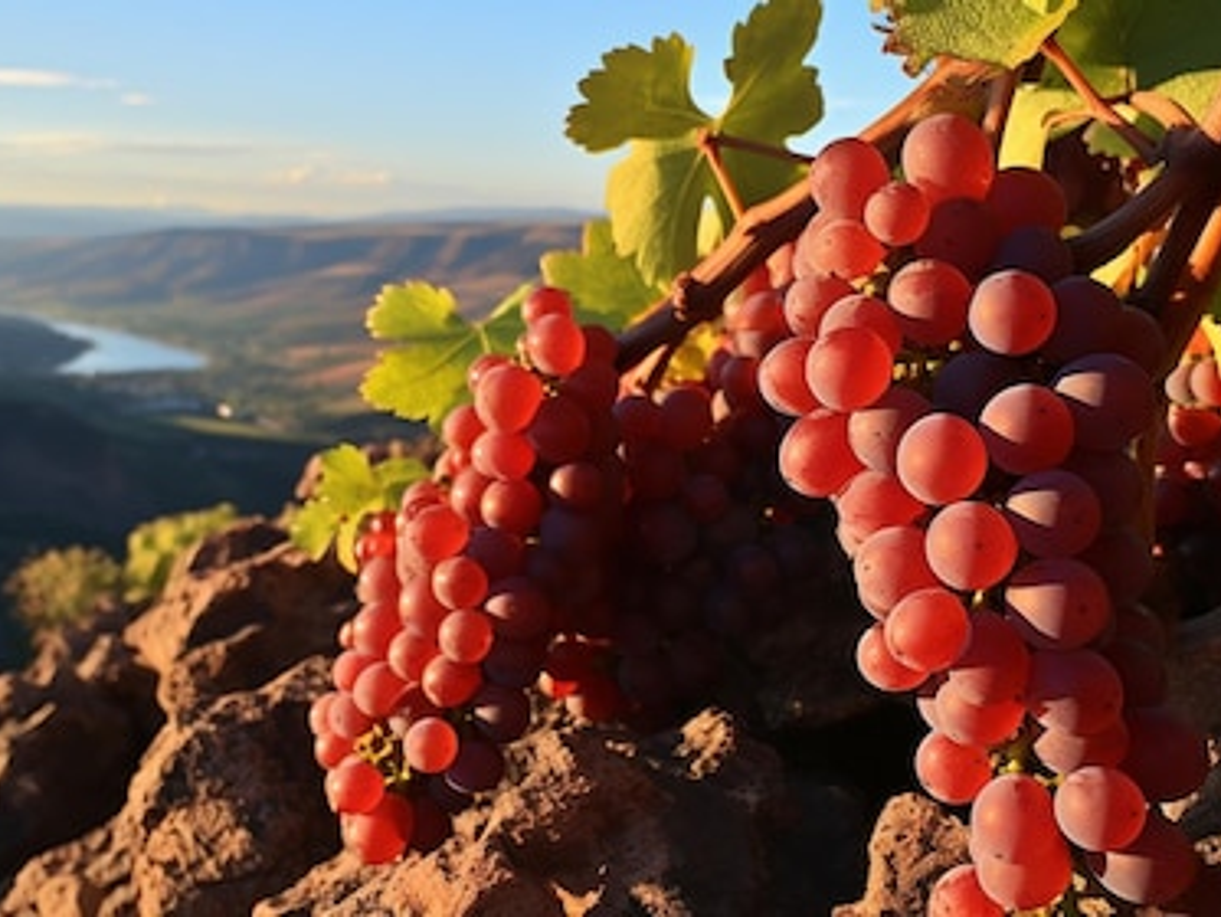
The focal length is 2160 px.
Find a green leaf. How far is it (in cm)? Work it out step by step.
Pixel: (430, 348)
Endpoints: (361, 391), (525, 293)
Span in pixels = √((525 − 361)² + (391 − 293)²) = 191 px
Physical span ≈ 6.8 cm
Depth = focal length × physical span / span in pixels = 2160 × 6.8 / 191 = 76.9 cm
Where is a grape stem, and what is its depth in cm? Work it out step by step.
Pixel: (780, 221)
Endpoints: (617, 361), (980, 63)
Span in pixels = √((980 − 617)² + (361 − 63)²) = 470 px
Physical span ≈ 14.2 cm
Depth = focal length × physical span / span in pixels = 2160 × 14.2 / 470 = 65.3 cm
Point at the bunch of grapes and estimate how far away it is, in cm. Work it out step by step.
Pixel: (548, 571)
Endpoints: (332, 807), (751, 361)
Span in pixels = √((751 − 332)² + (807 − 361)²) = 612 px
Physical span ≈ 18.4 cm
Depth = focal length × physical span / span in pixels = 2160 × 18.4 / 612 = 64.9 cm
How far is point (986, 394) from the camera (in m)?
0.50
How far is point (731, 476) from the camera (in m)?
0.66
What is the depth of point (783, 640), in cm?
68.6
